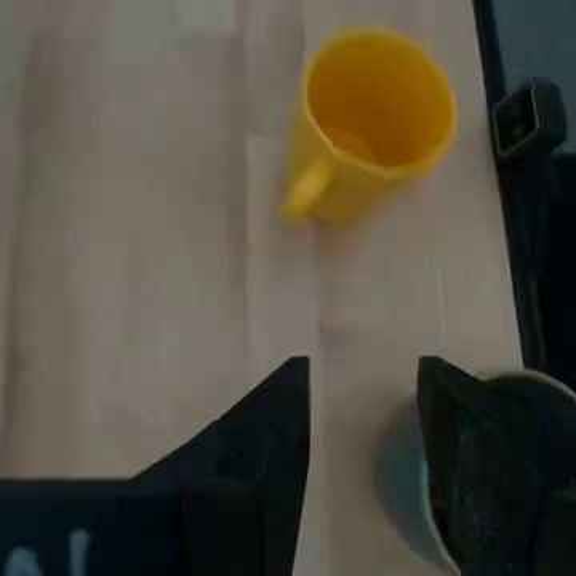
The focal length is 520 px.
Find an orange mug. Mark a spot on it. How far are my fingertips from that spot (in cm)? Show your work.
Where the fingertips would meet: at (371, 383), depth ≈ 11.0 cm
Orange mug: at (375, 122), depth ≈ 34.6 cm
Ahead = object depth - fingertip depth = 34.6 - 11.0 = 23.6 cm
Right of the fingertips ≈ 2.4 cm
Down from the fingertips ≈ -13.3 cm
Total distance = √(ahead² + right² + down²) = √(23.6² + 2.4² + (-13.3)²) = 27.2 cm
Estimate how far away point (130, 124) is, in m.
0.336
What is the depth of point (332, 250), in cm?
35.3
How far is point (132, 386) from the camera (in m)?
0.298
